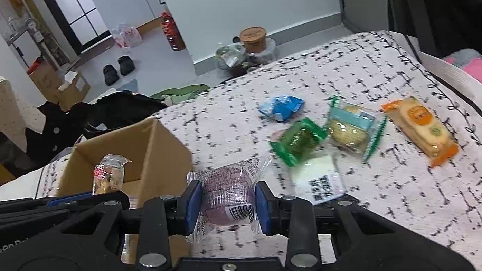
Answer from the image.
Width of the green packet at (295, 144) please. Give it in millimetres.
About 36 mm
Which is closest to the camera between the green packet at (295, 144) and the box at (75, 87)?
The green packet
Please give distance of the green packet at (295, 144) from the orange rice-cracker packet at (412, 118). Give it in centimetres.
About 14.8 cm
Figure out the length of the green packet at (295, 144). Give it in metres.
About 0.055 m
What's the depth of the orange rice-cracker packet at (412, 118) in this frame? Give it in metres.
About 0.246 m
